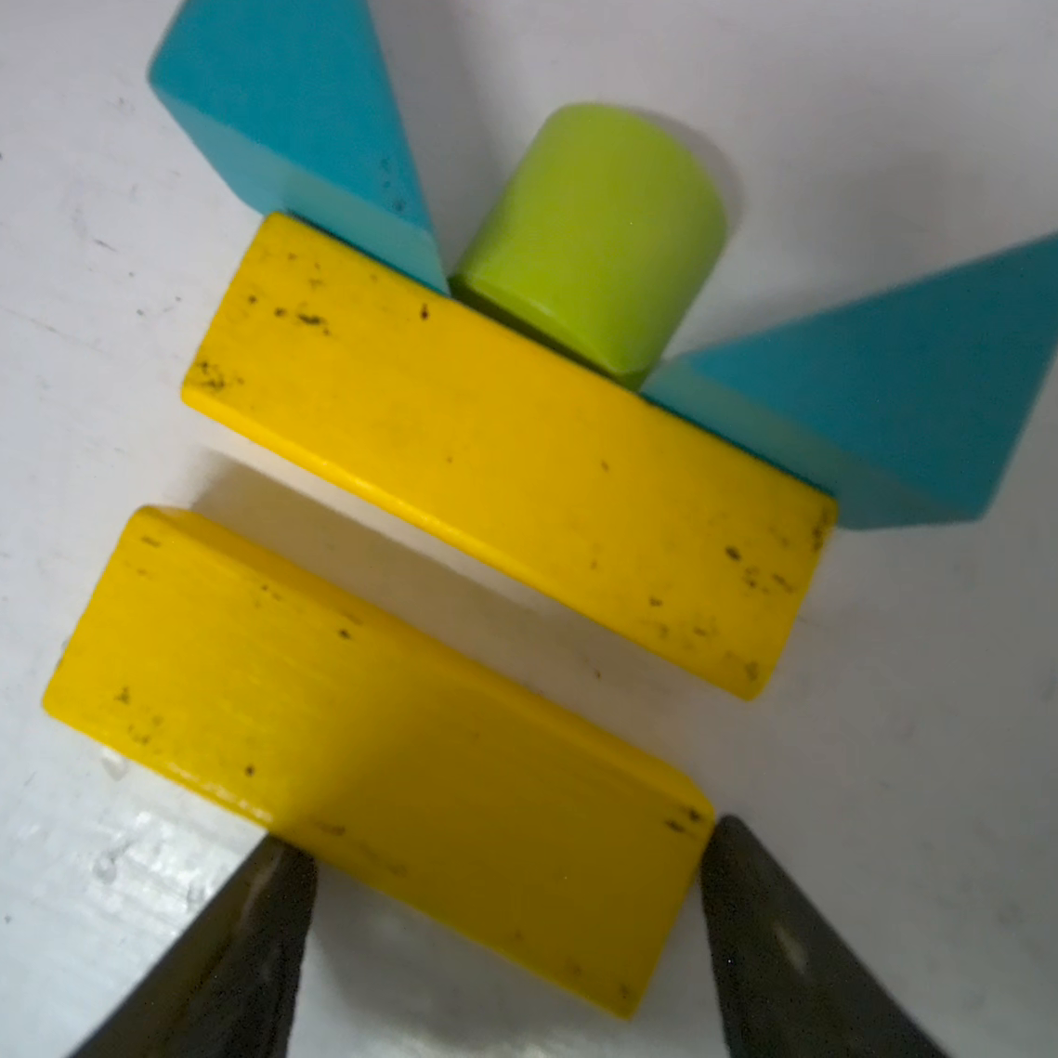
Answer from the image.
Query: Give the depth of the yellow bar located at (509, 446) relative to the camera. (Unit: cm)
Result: about 8.8 cm
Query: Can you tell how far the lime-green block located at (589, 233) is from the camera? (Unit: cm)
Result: about 8.9 cm
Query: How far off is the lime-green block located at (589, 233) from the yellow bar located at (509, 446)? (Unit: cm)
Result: about 3.0 cm
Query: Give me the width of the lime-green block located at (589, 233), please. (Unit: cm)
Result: about 3.3 cm
